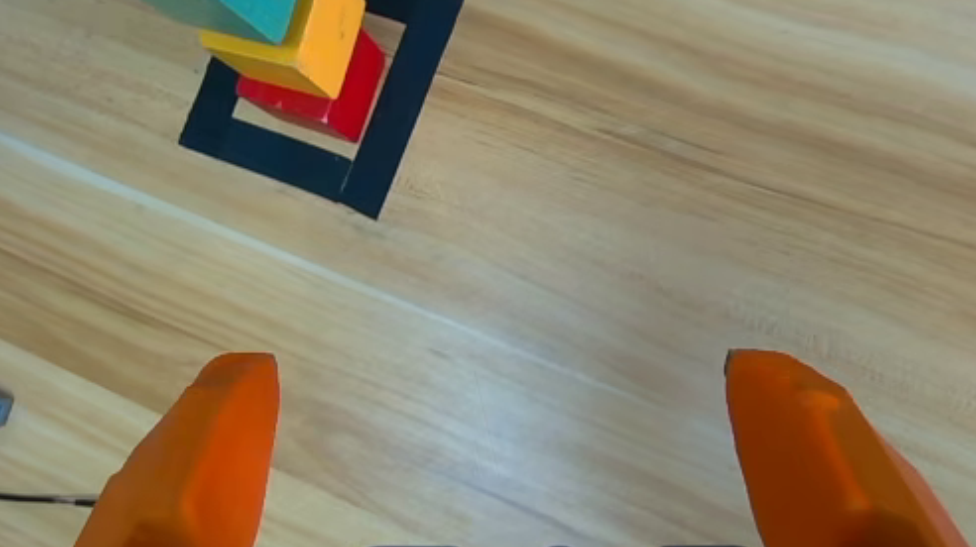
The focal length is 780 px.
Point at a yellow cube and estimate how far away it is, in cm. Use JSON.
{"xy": [310, 60], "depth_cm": 26.4}
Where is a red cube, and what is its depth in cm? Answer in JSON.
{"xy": [342, 115], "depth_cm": 31.5}
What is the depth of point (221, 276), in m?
0.352
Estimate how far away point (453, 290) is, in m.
0.332
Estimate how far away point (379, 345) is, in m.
0.339
